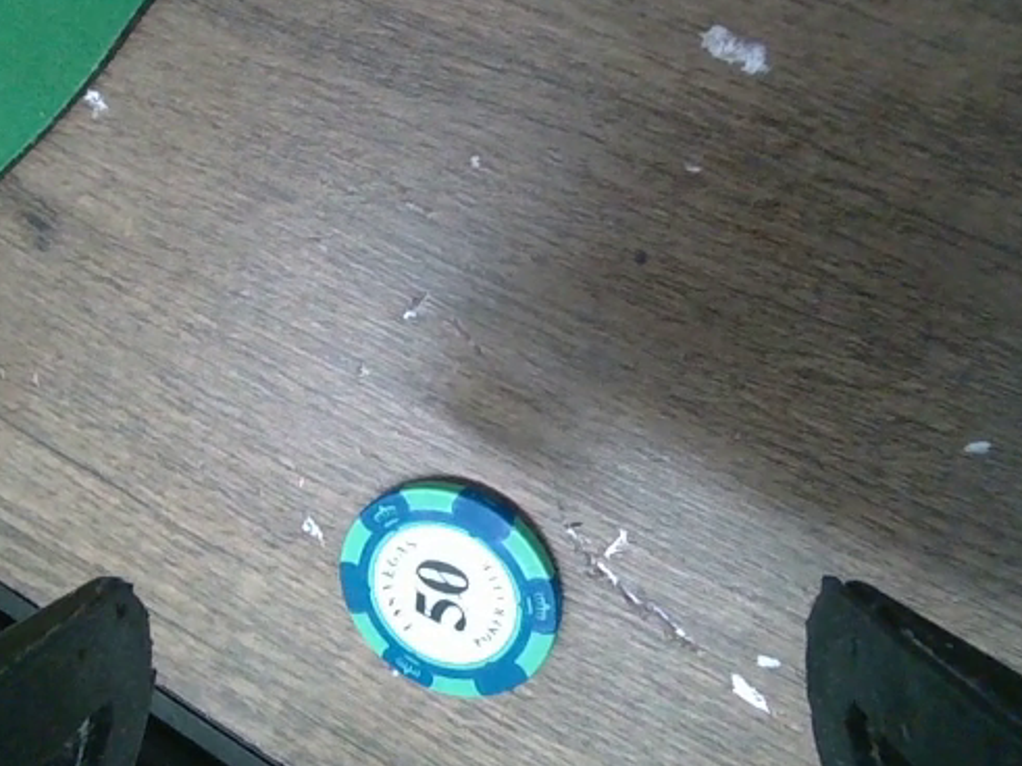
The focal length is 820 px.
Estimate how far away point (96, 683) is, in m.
0.087
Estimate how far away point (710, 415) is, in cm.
11.9
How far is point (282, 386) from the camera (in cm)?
14.4
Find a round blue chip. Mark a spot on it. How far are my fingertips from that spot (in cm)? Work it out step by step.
Where the fingertips would meet: at (479, 630), depth ≈ 9.5 cm
Round blue chip: at (450, 581), depth ≈ 13.9 cm
Forward = object depth - fingertip depth = 13.9 - 9.5 = 4.4 cm
Right of the fingertips ≈ -0.4 cm
Down from the fingertips ≈ 0.7 cm
Straight-line distance = √(forward² + right² + down²) = √(4.4² + (-0.4)² + 0.7²) = 4.5 cm
